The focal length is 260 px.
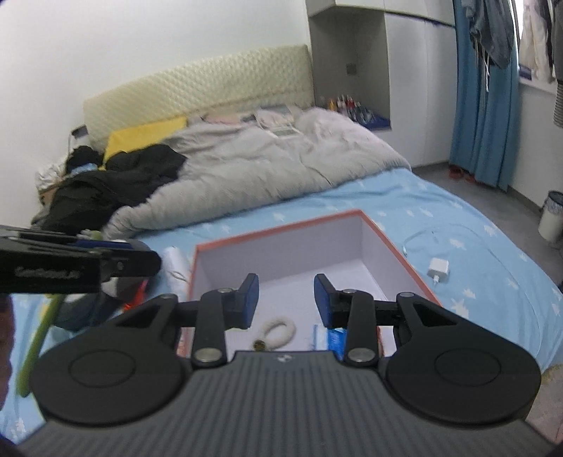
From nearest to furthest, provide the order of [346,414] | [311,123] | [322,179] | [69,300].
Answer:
[346,414] → [69,300] → [322,179] → [311,123]

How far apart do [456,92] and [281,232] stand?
2.154 m

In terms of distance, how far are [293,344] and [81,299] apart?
1.424ft

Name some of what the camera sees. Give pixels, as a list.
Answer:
- ring [280,332]

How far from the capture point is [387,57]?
143.2 cm

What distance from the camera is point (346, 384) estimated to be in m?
0.046

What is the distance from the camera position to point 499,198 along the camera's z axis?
1556 millimetres

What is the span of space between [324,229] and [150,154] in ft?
2.698

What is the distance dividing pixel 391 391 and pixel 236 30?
2.131 meters

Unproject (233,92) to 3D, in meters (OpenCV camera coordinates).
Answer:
(-0.387, -0.912, 1.733)

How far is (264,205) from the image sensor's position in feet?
2.400

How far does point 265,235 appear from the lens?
0.456 m

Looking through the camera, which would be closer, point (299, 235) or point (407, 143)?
point (299, 235)

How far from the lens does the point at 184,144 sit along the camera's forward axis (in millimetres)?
1042

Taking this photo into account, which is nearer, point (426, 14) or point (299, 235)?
point (299, 235)

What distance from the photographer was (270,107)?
1.731m

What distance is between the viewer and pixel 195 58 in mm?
1606

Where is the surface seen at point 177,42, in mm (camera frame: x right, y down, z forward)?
(-817, -1307, 1509)
